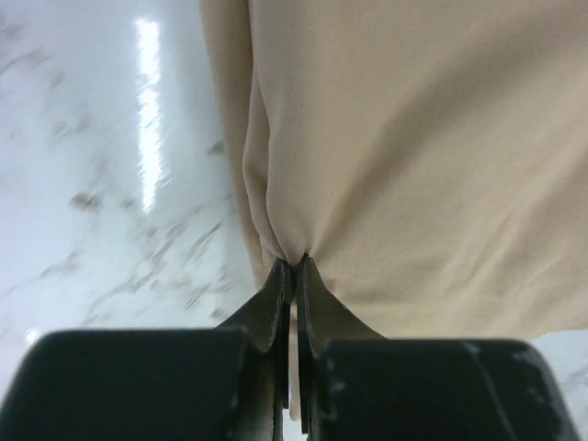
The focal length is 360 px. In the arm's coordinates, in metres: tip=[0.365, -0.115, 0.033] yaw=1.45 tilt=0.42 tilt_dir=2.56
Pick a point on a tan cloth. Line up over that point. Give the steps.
Tan cloth: at (407, 137)
Where the gripper would land: (285, 235)
Error right in the image ≈ 0.053 m
Error up in the image ≈ 0.046 m
Image right, in the arm's axes = (cos(yaw), sin(yaw)) = (cos(1.45), sin(1.45)) = (0.121, 0.993)
Image up, in the arm's axes = (-sin(yaw), cos(yaw)) = (-0.993, 0.121)
Move = error right × image right + error up × image up = 0.053 × (0.121, 0.993) + 0.046 × (-0.993, 0.121) = (-0.039, 0.058) m
Goal = tip + move = (0.365, -0.115) + (-0.039, 0.058) = (0.326, -0.057) m
Length of the move = √((-0.039)² + 0.058²) = 0.070 m
Lined up already (within 0.02 m)? 0.070 ≥ 0.02, so no
